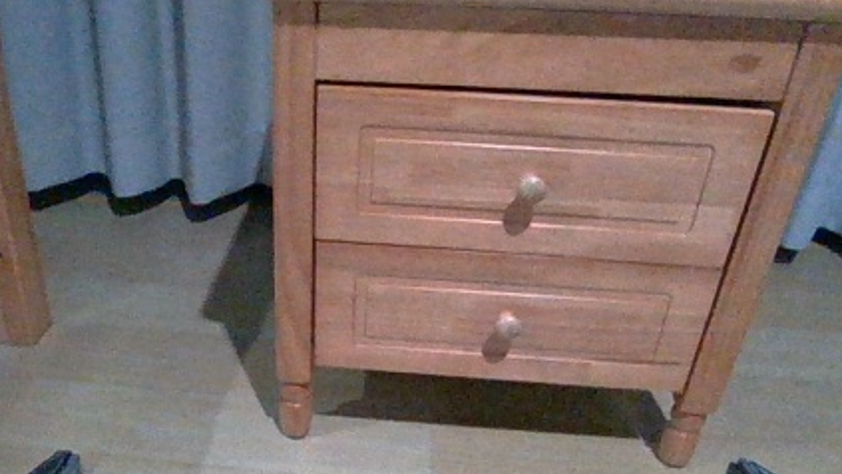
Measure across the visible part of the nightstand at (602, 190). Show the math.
True size ≈ 43.2 cm
Opposite edges: (275, 166), (793, 204)
Apparent size = √((793 − 275)² + (204 − 166)²) = 519 px
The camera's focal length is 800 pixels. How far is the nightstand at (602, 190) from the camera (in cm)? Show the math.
Distance = focal length × true size / apparent size = 800 × 43.2 / 519 = 66.6 cm
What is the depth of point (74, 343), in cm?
107.5
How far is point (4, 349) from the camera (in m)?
1.06
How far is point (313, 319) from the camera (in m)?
0.77
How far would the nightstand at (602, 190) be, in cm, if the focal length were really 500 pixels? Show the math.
Distance = focal length × true size / apparent size = 500 × 43.2 / 519 = 41.6 cm
